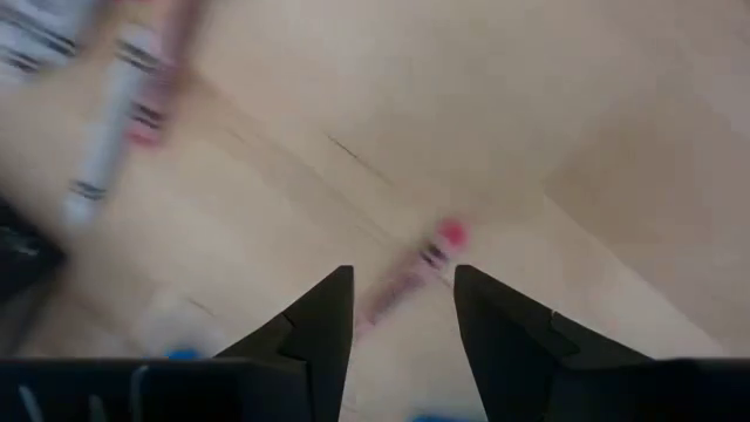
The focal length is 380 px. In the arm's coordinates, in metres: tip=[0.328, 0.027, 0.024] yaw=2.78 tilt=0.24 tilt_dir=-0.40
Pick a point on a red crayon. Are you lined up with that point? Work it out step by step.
Red crayon: pixel (410, 279)
Where the gripper would land: (423, 239)
Offset right in the picture ≈ -0.003 m
Offset up in the picture ≈ -0.016 m
Picture right, in the arm's axes = (cos(yaw), sin(yaw)) = (cos(2.78), sin(2.78)) = (-0.935, 0.354)
Picture up, in the arm's axes = (-sin(yaw), cos(yaw)) = (-0.354, -0.935)
Move = offset right × picture right + offset up × picture up = -0.003 × (-0.935, 0.354) + (-0.016) × (-0.354, -0.935) = (0.008, 0.014) m
New position = tip + move = (0.328, 0.027) + (0.008, 0.014) = (0.336, 0.041) m
Distance to move = √(0.008² + 0.014²) = 0.016 m
Lined up (within 0.02 m)? 0.016 < 0.02, so yes
